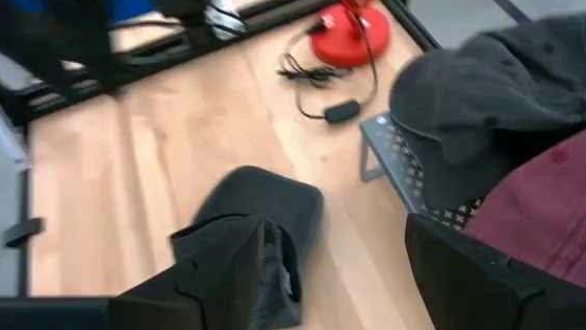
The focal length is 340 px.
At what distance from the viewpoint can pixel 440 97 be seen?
0.261 metres

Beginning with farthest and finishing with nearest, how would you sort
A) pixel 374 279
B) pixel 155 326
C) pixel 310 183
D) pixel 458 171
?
pixel 310 183
pixel 374 279
pixel 458 171
pixel 155 326

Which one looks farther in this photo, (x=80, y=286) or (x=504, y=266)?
(x=80, y=286)

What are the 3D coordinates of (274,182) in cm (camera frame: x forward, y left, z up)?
(50.5, 2.7, -2.7)

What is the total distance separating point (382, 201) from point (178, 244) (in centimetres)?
28.5

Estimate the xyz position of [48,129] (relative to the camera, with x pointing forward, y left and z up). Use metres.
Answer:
(0.642, 0.460, 0.067)

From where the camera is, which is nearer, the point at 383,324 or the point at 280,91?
the point at 383,324

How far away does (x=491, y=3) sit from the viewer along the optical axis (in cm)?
183.1

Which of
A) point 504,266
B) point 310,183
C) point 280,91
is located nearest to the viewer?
point 504,266

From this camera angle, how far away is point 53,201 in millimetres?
562

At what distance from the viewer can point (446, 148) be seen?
25.9cm

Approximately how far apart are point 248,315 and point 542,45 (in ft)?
1.028

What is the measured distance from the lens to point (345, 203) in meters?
0.492

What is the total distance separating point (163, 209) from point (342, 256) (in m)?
0.283

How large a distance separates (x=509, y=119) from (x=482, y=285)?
202mm

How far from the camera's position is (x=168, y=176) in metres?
0.555

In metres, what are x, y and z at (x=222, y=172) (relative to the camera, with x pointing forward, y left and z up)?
(0.545, 0.113, -0.012)

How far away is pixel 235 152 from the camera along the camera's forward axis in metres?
0.559

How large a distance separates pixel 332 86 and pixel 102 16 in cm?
41.6

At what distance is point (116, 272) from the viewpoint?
490 mm

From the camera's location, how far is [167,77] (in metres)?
0.664
